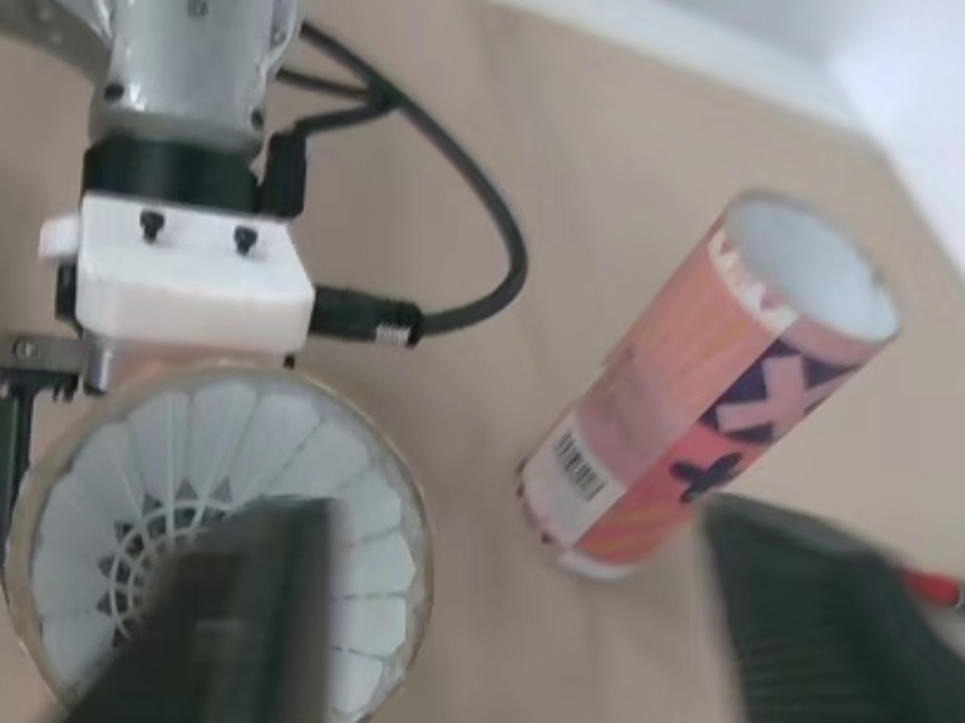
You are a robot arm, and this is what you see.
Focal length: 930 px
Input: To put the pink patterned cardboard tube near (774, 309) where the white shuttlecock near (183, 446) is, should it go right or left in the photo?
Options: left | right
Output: left
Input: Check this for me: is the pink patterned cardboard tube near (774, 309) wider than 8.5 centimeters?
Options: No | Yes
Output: No
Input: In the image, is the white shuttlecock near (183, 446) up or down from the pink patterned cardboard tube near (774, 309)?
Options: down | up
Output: down
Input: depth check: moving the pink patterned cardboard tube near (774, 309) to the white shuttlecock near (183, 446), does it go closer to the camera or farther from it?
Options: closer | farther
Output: closer
